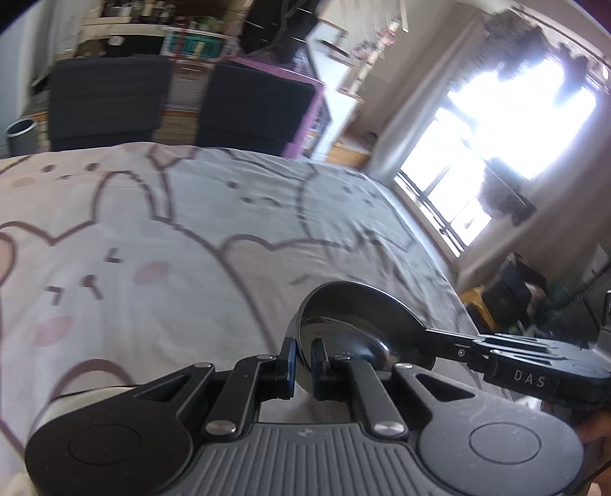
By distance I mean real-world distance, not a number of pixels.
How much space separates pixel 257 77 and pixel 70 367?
37.59 inches

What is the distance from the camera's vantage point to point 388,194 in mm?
2693

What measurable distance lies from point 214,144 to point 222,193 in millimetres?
653

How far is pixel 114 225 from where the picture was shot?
0.32 m

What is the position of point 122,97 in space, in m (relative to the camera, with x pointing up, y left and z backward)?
(0.529, 0.531, -0.579)

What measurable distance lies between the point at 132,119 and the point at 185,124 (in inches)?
49.70

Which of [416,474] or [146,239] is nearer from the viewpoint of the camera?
[416,474]

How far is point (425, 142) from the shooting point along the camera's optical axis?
255.2 cm

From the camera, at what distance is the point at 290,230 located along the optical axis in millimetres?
461

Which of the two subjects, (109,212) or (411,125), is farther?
(411,125)

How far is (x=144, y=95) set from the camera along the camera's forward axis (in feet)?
2.04

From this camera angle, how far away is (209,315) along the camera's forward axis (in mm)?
309

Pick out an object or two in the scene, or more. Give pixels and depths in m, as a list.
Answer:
- steel bowl (354, 324): 0.199 m

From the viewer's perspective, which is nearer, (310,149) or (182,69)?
(182,69)

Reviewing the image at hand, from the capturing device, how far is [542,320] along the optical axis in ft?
4.50

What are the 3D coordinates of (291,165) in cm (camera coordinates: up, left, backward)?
(25.1, 2.8, -59.8)

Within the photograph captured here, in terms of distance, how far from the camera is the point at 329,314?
0.635ft

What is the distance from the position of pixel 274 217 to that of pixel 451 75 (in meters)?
2.71
